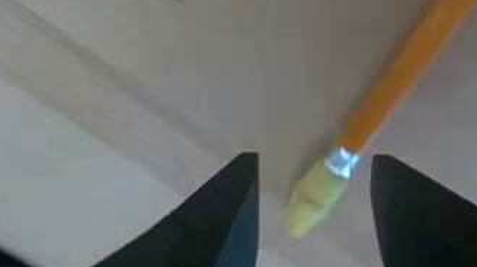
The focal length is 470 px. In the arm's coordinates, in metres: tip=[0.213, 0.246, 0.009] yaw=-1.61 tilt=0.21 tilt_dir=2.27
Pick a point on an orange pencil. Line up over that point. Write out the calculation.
Orange pencil: pixel (457, 6)
Going straight down, the gripper lands at: (328, 135)
Error right in the picture ≈ 0.026 m
Error up in the picture ≈ 0.036 m
Picture right, in the arm's axes = (cos(yaw), sin(yaw)) = (cos(-1.61), sin(-1.61)) = (-0.039, -0.999)
Picture up, in the arm's axes = (-sin(yaw), cos(yaw)) = (0.999, -0.039)
Move = error right × picture right + error up × picture up = 0.026 × (-0.039, -0.999) + 0.036 × (0.999, -0.039) = (0.035, -0.027) m
Goal = tip + move = (0.213, 0.246) + (0.035, -0.027) = (0.248, 0.219) m
Distance to move = √(0.035² + (-0.027)²) = 0.044 m
Lined up already (within 0.02 m)? 0.044 ≥ 0.02, so no
